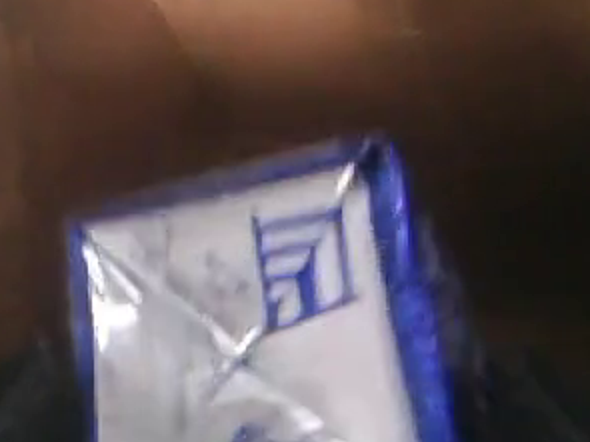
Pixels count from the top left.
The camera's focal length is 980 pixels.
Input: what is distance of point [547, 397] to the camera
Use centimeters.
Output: 10.3
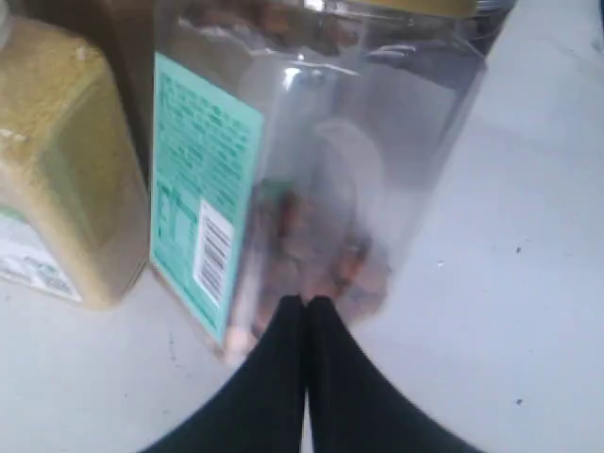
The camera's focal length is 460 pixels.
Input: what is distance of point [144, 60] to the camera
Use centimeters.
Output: 21.5
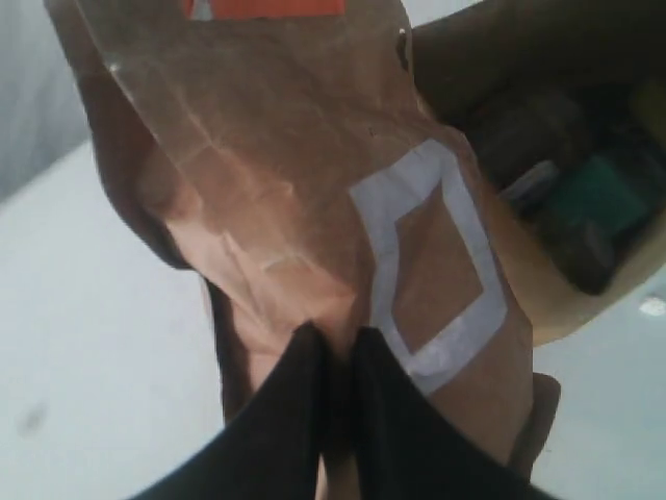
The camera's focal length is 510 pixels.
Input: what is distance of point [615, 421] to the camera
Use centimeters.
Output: 41.7
